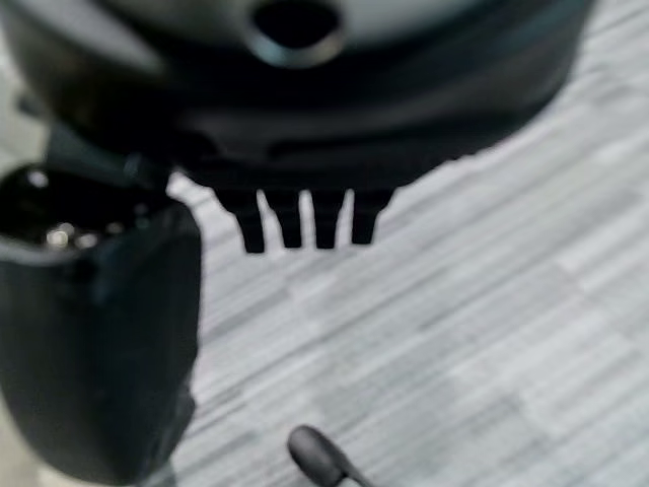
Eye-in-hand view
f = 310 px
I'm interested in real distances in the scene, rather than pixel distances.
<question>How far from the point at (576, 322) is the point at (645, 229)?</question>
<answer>273 mm</answer>
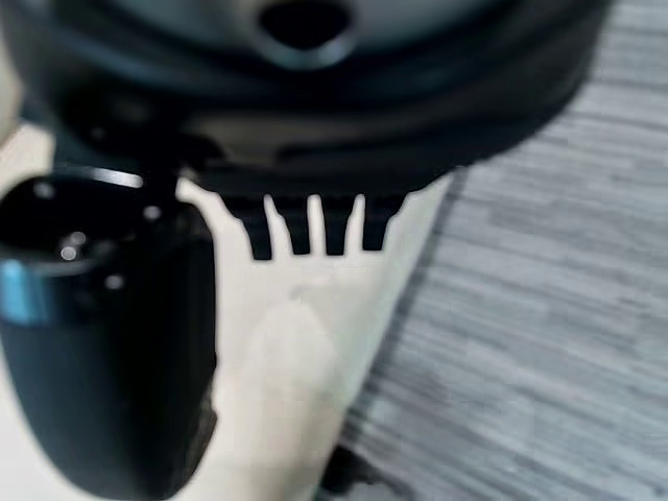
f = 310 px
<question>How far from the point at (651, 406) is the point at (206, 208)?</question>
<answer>695 mm</answer>
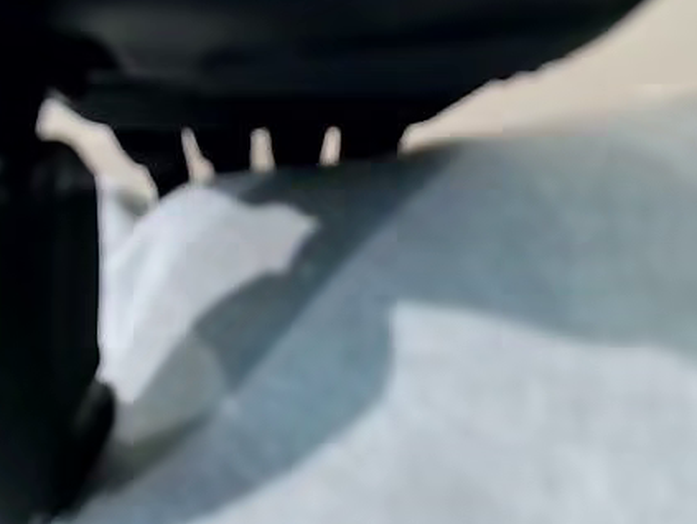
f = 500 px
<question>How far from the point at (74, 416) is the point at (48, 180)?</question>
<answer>49 mm</answer>
